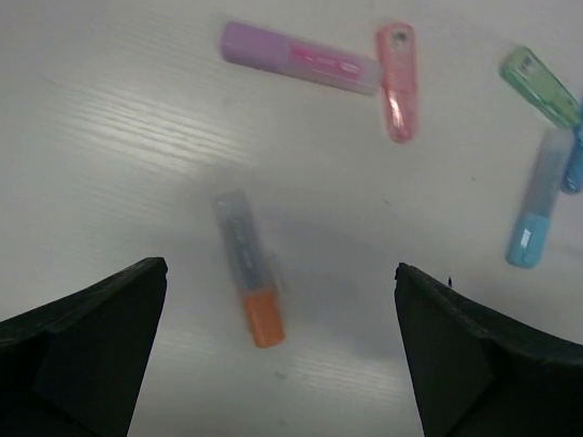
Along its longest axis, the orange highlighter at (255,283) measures 117 mm.
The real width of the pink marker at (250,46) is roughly 24 mm.
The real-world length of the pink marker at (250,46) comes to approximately 116 mm.
